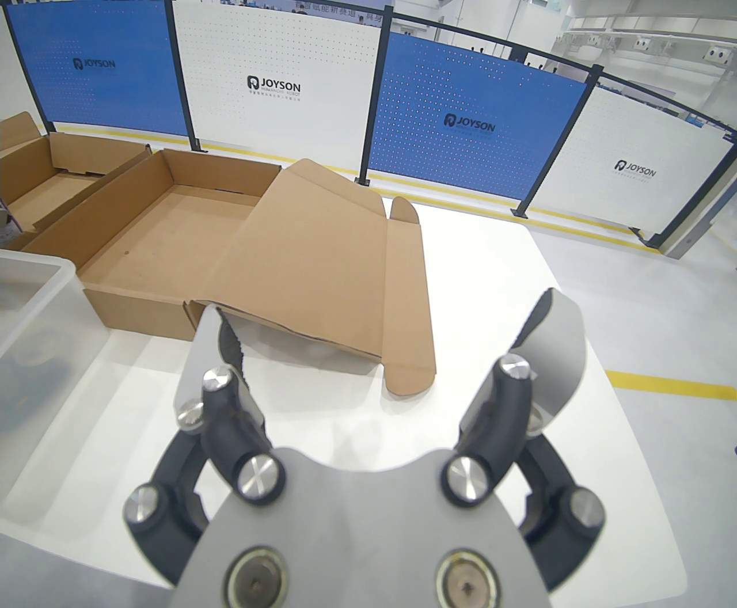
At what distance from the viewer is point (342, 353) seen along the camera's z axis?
1.033 ft

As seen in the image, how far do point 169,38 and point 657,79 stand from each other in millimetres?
3838

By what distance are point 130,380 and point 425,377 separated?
0.982ft

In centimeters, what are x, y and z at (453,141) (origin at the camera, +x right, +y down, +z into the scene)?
(66.2, -116.8, 214.6)

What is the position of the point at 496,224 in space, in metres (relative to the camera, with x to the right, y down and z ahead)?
(0.265, -0.139, 0.574)

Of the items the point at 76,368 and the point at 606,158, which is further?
the point at 606,158

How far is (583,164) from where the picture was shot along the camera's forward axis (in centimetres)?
210.8

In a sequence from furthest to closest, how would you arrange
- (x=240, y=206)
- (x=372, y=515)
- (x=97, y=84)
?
(x=97, y=84) > (x=240, y=206) > (x=372, y=515)

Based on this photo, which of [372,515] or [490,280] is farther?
[490,280]

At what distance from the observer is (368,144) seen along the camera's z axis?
2.21 m

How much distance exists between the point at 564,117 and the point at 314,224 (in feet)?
7.92

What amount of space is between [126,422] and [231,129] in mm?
2656

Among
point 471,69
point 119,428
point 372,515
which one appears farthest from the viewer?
point 471,69

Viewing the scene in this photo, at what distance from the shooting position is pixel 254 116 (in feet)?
7.08

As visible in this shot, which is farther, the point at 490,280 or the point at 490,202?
the point at 490,202

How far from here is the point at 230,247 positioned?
310 mm

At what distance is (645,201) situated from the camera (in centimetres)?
222.3

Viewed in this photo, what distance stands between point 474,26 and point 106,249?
2997 mm

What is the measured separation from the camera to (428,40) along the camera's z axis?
1.73 metres

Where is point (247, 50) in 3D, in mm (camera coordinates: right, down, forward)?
(-864, -1691, 1845)

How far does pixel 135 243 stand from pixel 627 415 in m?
1.72

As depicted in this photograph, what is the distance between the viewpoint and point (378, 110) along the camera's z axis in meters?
2.05

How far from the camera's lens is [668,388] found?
1240 mm
